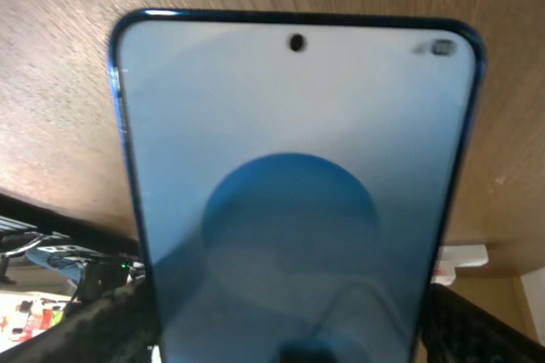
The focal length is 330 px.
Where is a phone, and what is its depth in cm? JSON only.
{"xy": [297, 112], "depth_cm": 6.6}
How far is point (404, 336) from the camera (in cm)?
9.1
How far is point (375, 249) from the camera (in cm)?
7.8
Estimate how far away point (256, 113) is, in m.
0.07
